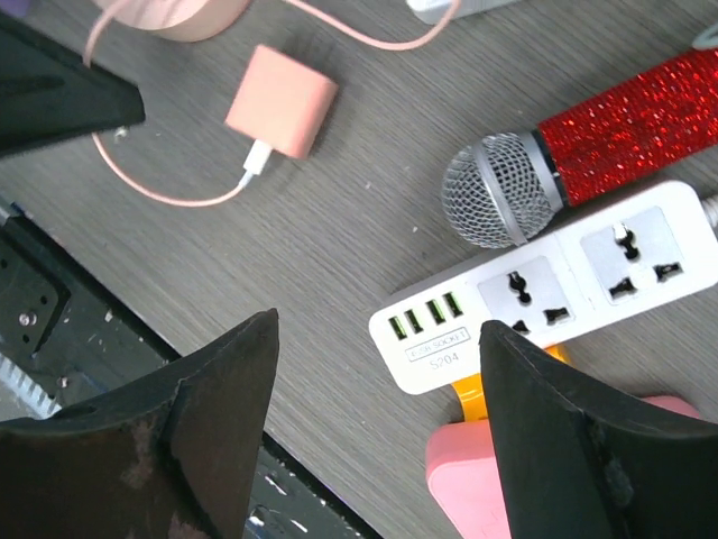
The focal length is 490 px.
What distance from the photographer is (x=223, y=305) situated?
31.6cm

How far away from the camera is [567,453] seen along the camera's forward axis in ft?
0.24

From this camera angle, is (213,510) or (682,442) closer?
(682,442)

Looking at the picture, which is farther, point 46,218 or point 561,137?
point 46,218

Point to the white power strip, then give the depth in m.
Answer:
(571, 275), 0.210 m

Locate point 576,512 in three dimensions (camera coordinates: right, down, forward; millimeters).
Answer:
(33, 37, 71)

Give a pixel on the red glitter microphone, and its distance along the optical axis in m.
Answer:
(638,118), 0.183 m

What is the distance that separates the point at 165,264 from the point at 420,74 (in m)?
0.20

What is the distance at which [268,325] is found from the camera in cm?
14.0

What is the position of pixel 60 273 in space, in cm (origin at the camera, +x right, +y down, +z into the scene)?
(-21.1, 0.3, 35.4)

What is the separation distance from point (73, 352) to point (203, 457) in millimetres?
330

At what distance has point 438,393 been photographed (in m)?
0.28

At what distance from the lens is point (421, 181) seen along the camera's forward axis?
0.835 feet

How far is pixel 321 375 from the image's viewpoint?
0.994 ft

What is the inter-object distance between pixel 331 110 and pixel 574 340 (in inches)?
6.98

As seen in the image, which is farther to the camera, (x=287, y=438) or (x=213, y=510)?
(x=287, y=438)

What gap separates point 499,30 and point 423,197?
3.42 inches

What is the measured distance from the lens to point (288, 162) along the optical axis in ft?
0.91

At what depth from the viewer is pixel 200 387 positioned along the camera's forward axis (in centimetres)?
9.0
